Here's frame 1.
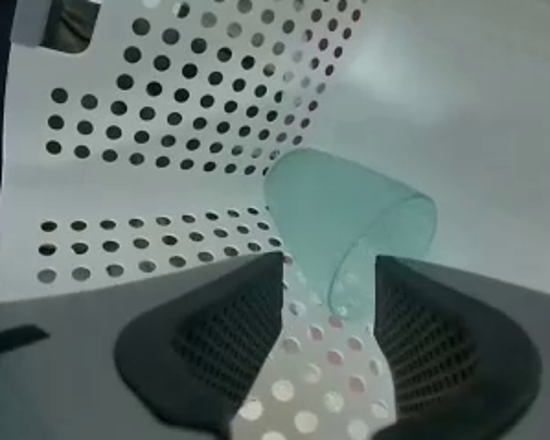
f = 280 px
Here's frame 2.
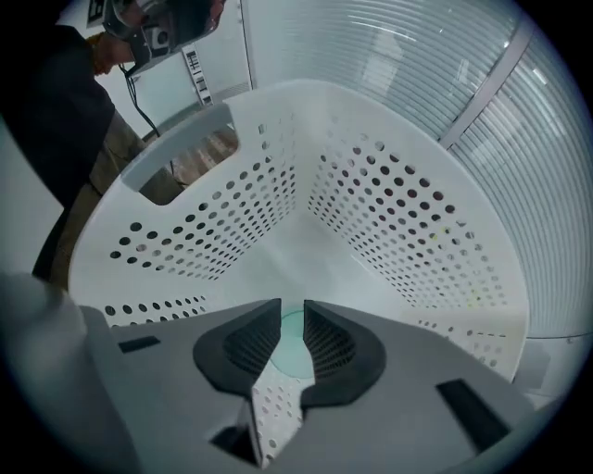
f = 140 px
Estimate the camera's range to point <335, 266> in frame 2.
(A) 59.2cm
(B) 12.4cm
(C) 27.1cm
C
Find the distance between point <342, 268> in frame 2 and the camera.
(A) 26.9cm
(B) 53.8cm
A
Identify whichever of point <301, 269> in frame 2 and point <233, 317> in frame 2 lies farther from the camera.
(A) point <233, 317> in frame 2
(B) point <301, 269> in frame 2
B
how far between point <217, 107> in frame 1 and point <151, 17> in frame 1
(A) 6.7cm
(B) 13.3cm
A
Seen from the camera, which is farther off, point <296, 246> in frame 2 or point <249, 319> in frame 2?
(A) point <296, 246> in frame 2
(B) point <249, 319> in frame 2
A
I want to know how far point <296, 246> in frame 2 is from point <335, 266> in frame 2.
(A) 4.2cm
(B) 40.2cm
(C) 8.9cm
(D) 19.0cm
C
